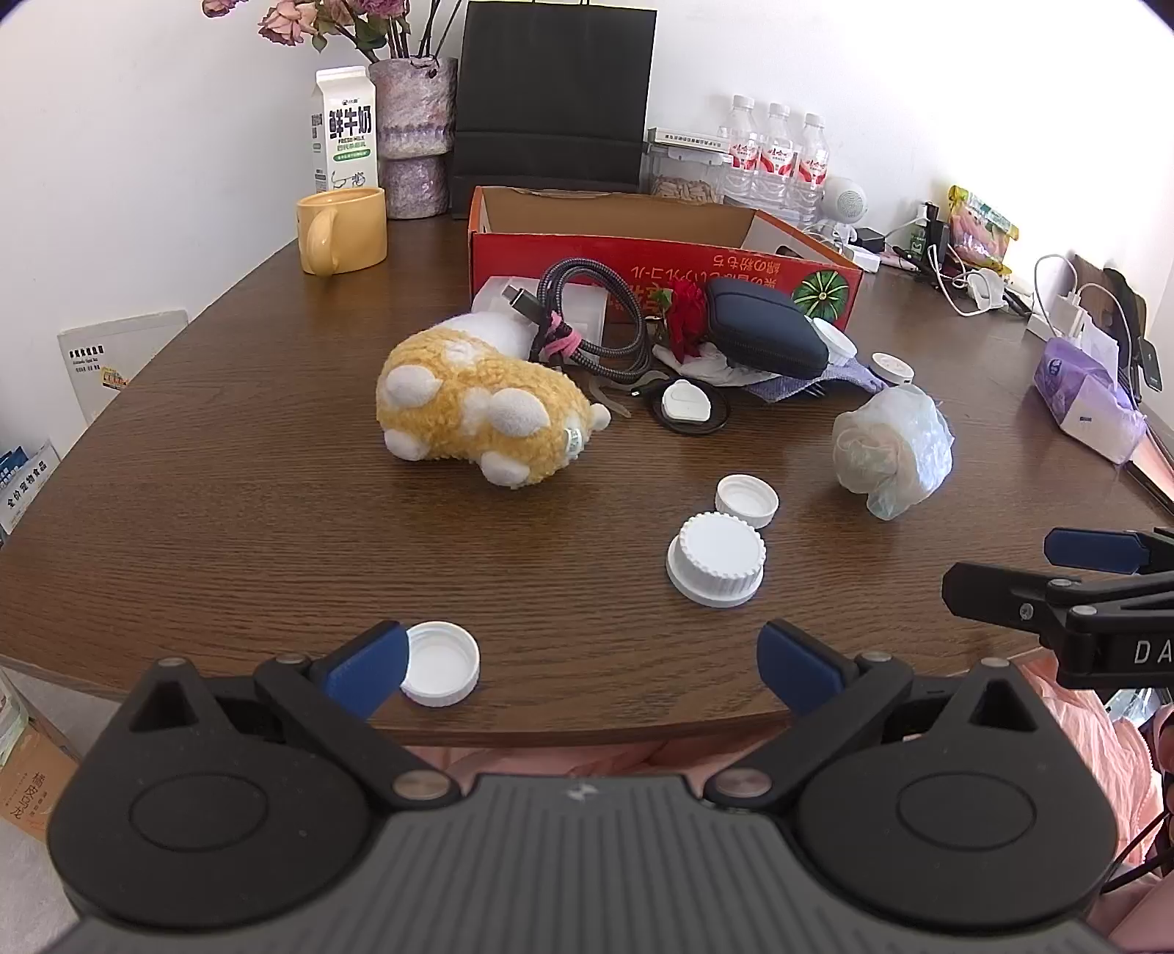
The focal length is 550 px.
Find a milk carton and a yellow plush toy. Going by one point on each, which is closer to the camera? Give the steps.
Milk carton: pixel (344, 94), depth ≈ 50.4 cm
Yellow plush toy: pixel (450, 395), depth ≈ 22.9 cm
Depths: 22.9 < 50.4
Closer: yellow plush toy
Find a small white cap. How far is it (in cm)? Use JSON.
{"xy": [442, 650], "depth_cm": 17.5}
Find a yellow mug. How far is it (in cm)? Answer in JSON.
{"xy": [344, 223], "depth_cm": 45.0}
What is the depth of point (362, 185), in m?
0.596
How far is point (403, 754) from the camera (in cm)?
6.5
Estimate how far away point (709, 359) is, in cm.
33.4
